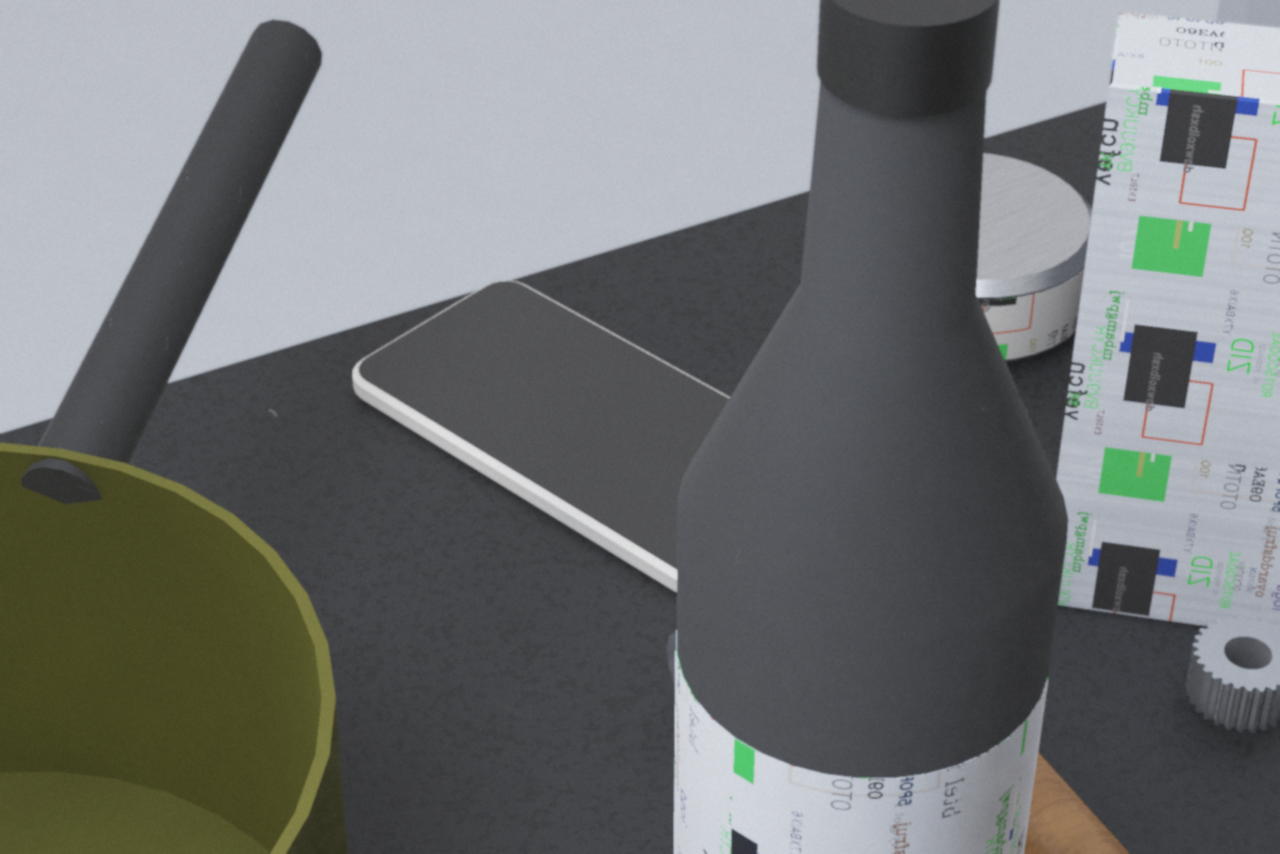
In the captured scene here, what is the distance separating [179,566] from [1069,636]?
26.5 centimetres

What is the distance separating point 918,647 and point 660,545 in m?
0.292

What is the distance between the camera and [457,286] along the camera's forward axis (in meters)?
2.111

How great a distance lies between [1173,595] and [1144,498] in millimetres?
37

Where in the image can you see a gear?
[1236,673]

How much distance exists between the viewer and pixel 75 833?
2.165ft

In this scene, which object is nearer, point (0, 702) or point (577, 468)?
point (0, 702)

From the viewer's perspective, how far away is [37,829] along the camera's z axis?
66.1 cm

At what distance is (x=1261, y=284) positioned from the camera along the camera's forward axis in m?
0.651

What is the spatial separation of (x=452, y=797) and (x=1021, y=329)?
0.261m

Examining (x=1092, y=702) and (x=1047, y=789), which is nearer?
(x=1047, y=789)

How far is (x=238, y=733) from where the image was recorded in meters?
0.636

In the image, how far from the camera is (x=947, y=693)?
18.30 inches

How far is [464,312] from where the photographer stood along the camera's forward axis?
0.837 metres

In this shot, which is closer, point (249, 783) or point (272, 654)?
point (272, 654)

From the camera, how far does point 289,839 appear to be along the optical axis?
51.1 cm

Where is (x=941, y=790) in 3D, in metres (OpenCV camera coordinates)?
(0.059, 0.071, 0.482)

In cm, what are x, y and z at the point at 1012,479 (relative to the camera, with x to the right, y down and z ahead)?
(6.9, 1.0, 45.7)
